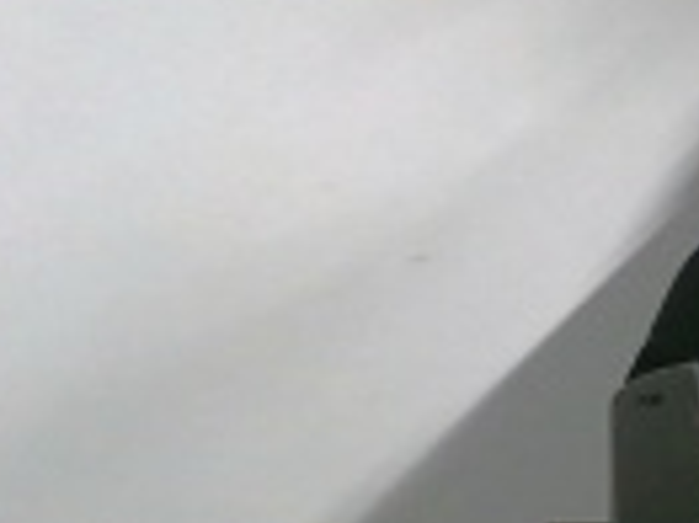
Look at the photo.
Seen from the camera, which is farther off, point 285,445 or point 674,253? Point 674,253 is the more distant one.
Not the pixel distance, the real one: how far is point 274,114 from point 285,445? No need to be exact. They're about 68 mm apart.
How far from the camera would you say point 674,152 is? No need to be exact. Approximately 223 mm.
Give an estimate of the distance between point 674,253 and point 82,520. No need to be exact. roughly 109 mm
